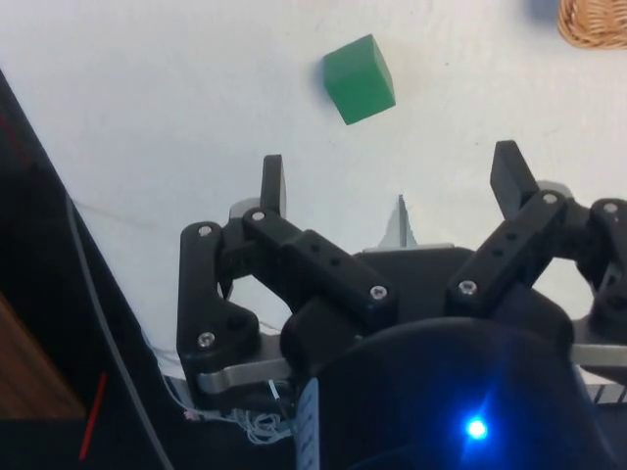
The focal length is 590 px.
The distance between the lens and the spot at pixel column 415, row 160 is 64.6 centimeters.
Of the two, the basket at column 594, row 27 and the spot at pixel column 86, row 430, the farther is the spot at pixel column 86, row 430.
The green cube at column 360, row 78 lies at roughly 52.0 centimeters from the camera.
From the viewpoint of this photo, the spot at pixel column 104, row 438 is 114.4 centimeters away.
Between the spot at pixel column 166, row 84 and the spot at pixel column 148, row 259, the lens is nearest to the spot at pixel column 166, row 84.
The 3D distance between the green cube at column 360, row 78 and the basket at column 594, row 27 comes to 18.9 centimeters.
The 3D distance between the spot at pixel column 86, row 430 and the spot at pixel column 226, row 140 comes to 78.2 centimeters.
